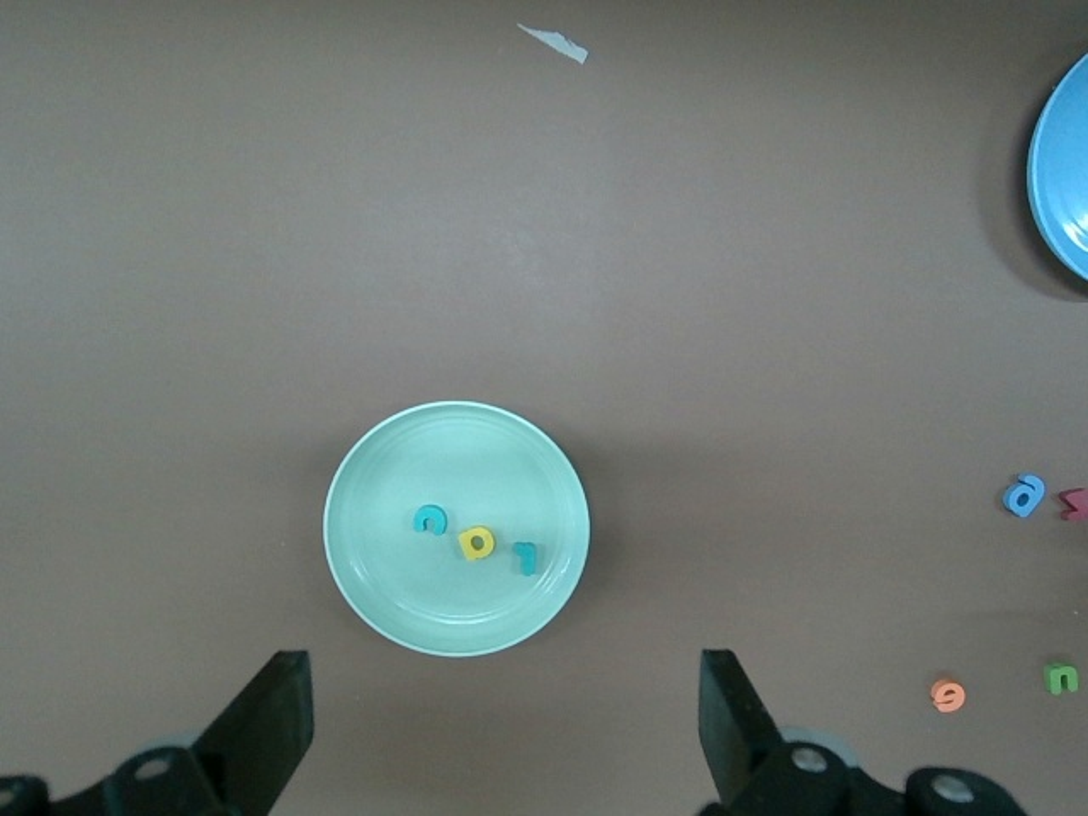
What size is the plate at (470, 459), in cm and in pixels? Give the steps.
True size: about 19.7 cm
Opposite edges: (325, 528), (589, 528)
Size in pixels = 589 - 325 = 264 px
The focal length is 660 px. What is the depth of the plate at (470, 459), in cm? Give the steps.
Distance from the camera = focal length * true size / size in pixels = 660 * 19.7 / 264 = 49.2 cm
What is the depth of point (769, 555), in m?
0.531
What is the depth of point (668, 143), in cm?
48.9
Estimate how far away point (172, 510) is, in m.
0.508
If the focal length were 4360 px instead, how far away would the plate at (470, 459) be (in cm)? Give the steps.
Distance from the camera = focal length * true size / size in pixels = 4360 * 19.7 / 264 = 325.3 cm
